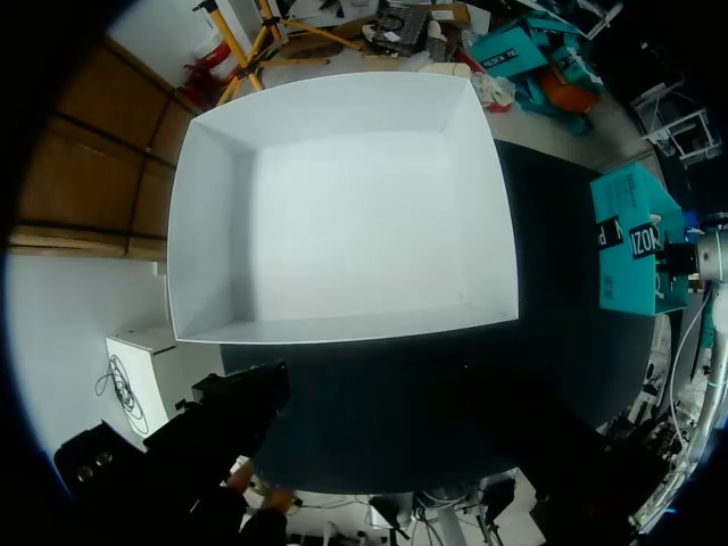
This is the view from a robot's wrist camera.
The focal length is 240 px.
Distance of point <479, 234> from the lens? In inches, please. It's about 10.9 inches away.
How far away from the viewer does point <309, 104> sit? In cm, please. About 24.3 centimetres from the camera.
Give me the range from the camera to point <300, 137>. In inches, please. Somewhere near 12.7 inches.
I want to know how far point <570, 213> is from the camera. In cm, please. Roughly 35.0 centimetres.
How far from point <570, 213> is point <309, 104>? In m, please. It's about 0.496 metres.
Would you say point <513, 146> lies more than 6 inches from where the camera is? yes
